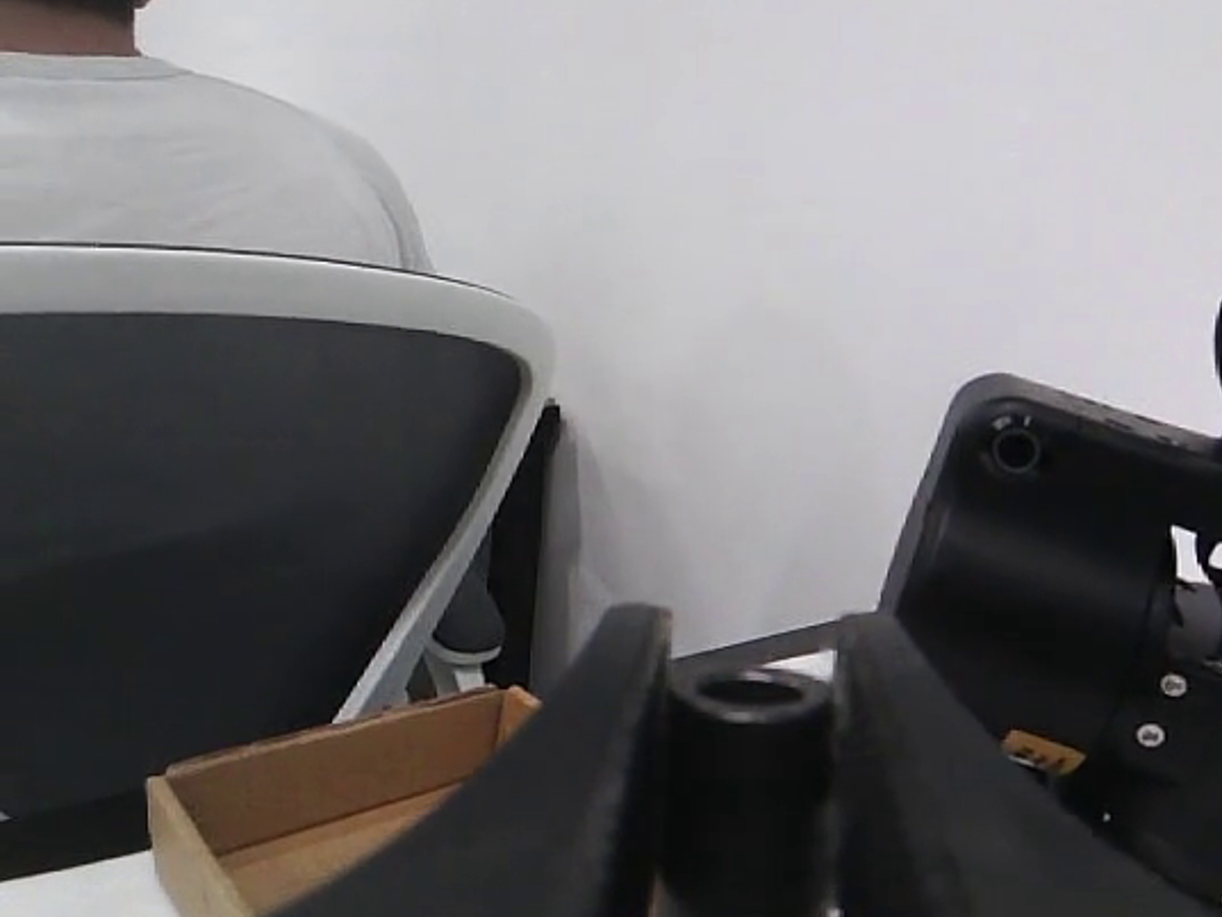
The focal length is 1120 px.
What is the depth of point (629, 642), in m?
0.108
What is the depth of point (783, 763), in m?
0.104
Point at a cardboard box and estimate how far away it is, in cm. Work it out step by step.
Pixel: (260, 824)
Opposite edges: (159, 873), (501, 692)
Size in the image = √((501 - 159)² + (873 - 692)²) = 387 px
Actual size ≈ 15.5 cm
Distance from the camera = focal length · actual size / size in the image = 1120 · 15.5 / 387 = 44.9 cm
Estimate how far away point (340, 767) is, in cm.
48.6
